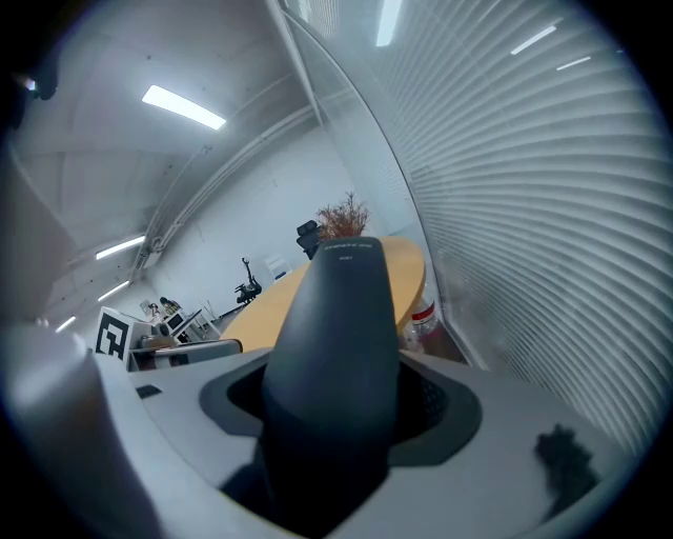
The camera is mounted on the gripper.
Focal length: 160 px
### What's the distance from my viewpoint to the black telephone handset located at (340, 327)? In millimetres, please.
88 millimetres

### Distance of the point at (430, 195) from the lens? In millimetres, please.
514 millimetres

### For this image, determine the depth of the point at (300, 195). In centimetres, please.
280.9 centimetres

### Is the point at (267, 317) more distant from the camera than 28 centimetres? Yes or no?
yes

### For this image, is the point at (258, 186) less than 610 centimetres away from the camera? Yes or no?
yes

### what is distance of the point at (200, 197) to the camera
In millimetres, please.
2572 millimetres

